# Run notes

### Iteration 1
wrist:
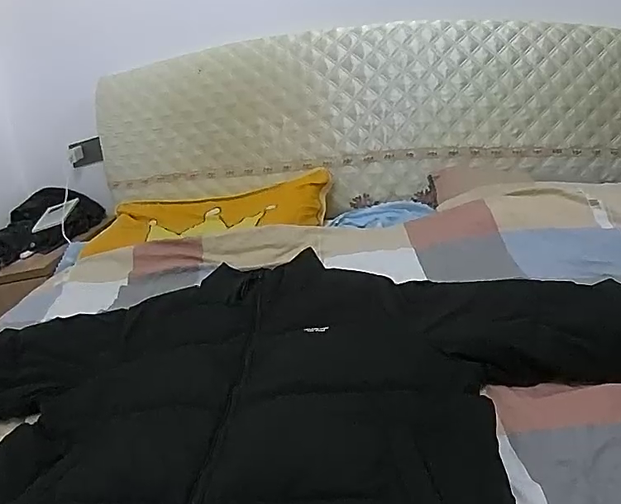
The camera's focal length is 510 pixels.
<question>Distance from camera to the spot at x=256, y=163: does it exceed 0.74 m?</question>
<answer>yes</answer>
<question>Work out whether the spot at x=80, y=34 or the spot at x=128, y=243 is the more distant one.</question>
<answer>the spot at x=80, y=34</answer>
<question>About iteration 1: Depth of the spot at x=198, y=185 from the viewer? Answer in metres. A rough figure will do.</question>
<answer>1.4 m</answer>

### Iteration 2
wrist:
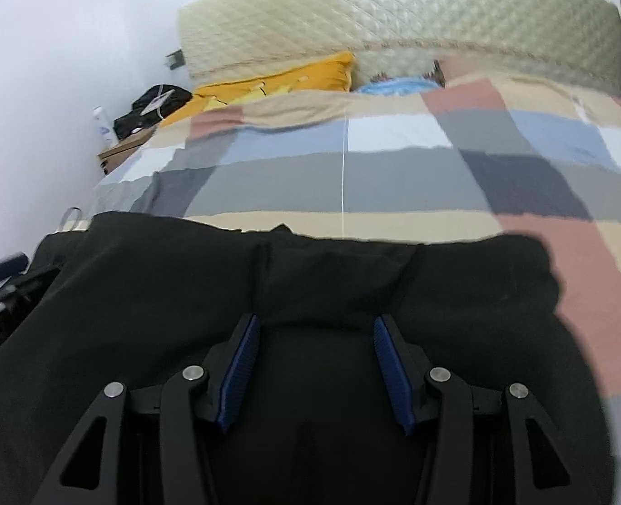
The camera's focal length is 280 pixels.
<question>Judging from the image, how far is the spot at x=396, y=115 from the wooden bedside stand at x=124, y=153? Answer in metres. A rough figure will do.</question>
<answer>1.1 m</answer>
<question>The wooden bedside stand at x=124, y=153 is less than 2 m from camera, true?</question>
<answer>yes</answer>
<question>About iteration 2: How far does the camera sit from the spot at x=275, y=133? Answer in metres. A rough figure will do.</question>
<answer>0.6 m</answer>
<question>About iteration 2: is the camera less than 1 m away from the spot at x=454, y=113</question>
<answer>yes</answer>
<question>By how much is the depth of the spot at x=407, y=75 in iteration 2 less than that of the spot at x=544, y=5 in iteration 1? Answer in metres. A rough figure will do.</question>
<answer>0.5 m</answer>
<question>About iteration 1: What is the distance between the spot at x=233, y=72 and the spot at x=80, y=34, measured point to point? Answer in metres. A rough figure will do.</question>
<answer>0.6 m</answer>
